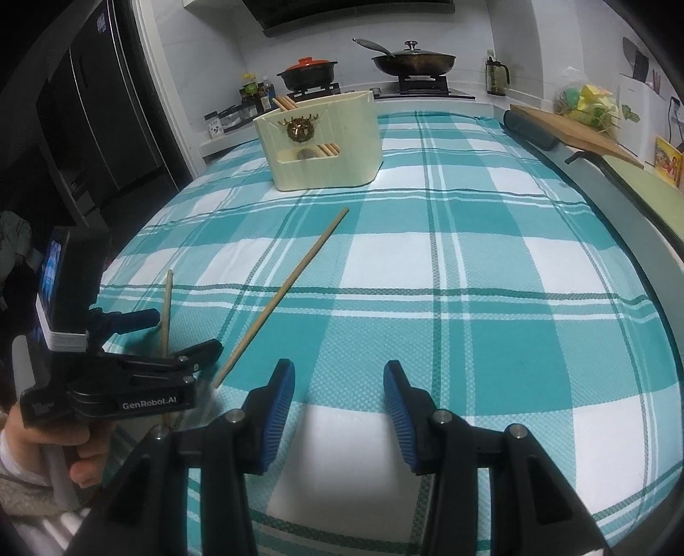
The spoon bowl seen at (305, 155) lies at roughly 13 in from the camera.
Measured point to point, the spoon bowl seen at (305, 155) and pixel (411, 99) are 21 in apart.
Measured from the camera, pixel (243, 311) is 9 in away.
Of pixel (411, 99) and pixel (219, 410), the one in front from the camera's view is pixel (219, 410).
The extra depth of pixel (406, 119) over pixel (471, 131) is 5 in.
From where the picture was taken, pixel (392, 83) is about 36 in away.
